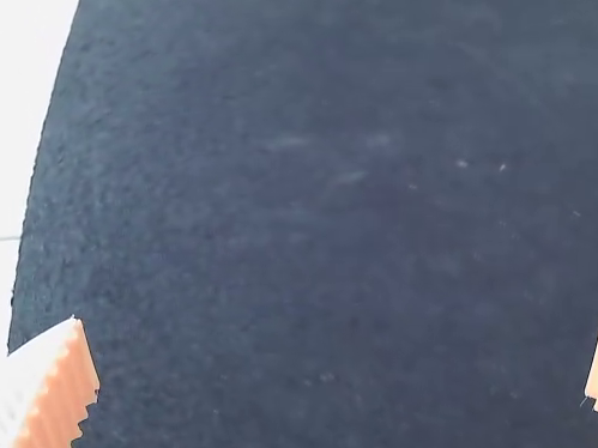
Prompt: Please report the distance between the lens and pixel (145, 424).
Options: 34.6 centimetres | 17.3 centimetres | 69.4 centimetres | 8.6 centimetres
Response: 34.6 centimetres

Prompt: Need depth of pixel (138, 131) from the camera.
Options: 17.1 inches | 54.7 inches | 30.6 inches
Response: 17.1 inches

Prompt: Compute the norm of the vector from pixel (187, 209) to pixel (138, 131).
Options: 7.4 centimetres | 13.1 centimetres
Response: 7.4 centimetres

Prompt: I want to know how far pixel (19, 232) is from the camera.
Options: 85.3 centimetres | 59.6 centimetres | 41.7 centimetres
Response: 41.7 centimetres

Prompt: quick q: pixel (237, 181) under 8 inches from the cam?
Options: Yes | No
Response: No

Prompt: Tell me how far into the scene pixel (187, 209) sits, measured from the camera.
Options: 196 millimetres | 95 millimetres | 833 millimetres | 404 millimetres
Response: 404 millimetres

